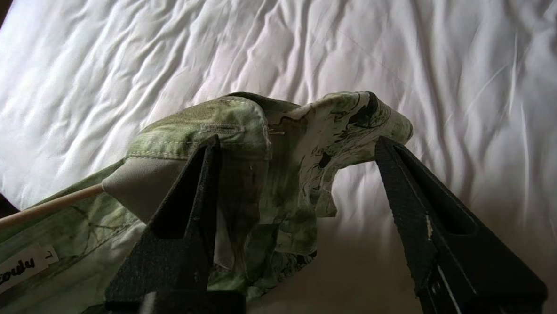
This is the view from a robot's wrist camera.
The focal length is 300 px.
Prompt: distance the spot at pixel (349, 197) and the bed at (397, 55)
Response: 215mm.

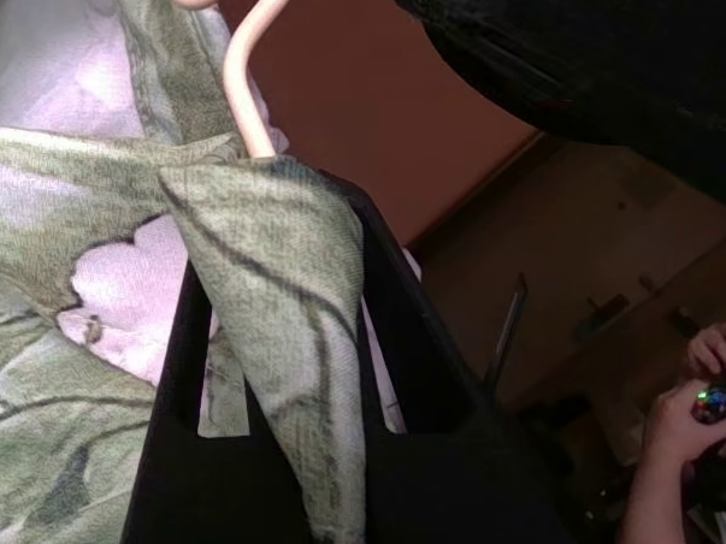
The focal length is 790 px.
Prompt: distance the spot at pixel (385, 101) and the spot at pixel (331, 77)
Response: 200mm.

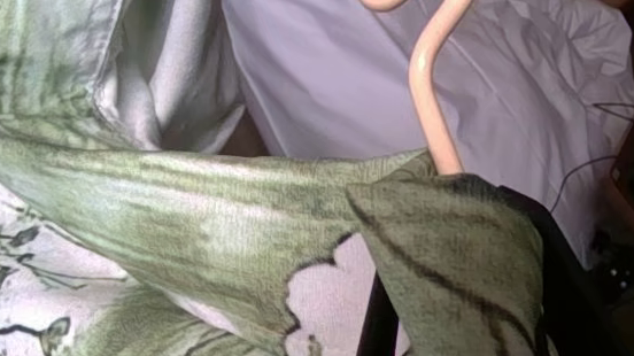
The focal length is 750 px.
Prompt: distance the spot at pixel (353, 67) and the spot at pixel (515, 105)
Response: 266mm.

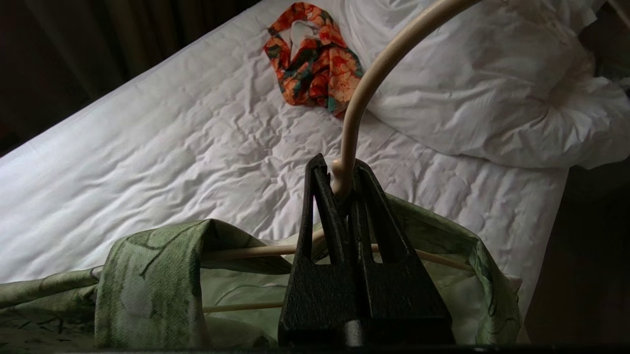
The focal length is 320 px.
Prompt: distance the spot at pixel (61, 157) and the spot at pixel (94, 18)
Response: 1009mm.

